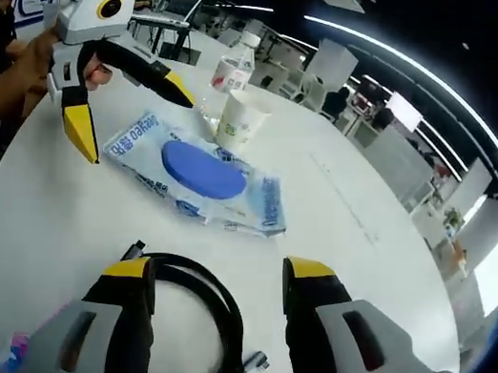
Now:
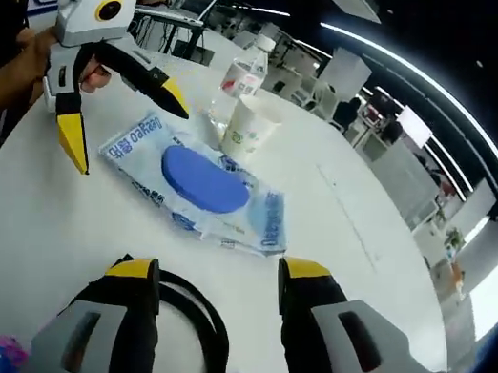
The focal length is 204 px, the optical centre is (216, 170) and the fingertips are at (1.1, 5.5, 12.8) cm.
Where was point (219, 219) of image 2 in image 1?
[221, 204]
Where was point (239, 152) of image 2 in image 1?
[233, 143]
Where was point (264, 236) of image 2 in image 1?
[264, 217]
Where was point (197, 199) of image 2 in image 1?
[199, 187]
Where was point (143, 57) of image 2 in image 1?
[144, 52]
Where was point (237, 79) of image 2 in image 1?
[226, 75]
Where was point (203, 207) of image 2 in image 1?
[205, 194]
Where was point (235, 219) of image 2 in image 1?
[235, 204]
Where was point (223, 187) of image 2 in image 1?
[221, 176]
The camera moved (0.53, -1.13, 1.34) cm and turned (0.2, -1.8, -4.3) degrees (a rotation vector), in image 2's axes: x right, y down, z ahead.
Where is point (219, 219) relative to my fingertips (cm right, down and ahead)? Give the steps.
Same point in image 1: (221, 204)
Lens distortion: small
Without the rotation = (221, 204) rotated by (-0.2, 1.8, 4.3) degrees = (225, 205)
Shift in y = 205 - 219 = -14 px
Pixels from centre = 205 - 170 = 35 px
Depth = (focal length × move down - pixels from centre × move ahead) / shift = (204 × (-1.13) - 35 × 1.34) / (-14) = (-230.52 - 46.9) / (-14) = -277.42 / (-14) = 19.8 cm
Right of the camera = (x - centre x) × depth / focal length = (219 - 216) × 19.8 / 204 = 0.3 cm
Down from the camera = (y - centre y) × depth / focal length = (219 - 170) × 19.8 / 204 = 4.8 cm
Offset = (right, down, depth) - fingertips = (0.3, 4.8, 19.8) - (1.1, 5.5, 12.8) = (-0.8, -0.7, 7.0) cm
Would the fingertips close on that exact spot? no
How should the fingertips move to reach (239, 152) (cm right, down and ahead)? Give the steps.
Same point in image 1: (233, 143)
Lens distortion: small
Without the rotation = (233, 143) rotated by (-0.2, 1.8, 4.3) degrees = (241, 145)
Shift in y = 145 - 152 = -7 px, too small to triangulate
Depth by eye ≈ 28.7 cm
Right of the camera = (x - centre x) × depth / focal length = (239 - 216) × 28.7 / 204 = 3.2 cm
Down from the camera = (y - centre y) × depth / focal length = (152 - 170) × 28.7 / 204 = -2.5 cm
Offset = (right, down, depth) - fingertips = (3.2, -2.5, 28.7) - (1.1, 5.5, 12.8) = (2.1, -8.0, 15.9) cm
Would the fingertips close on that exact spot? no
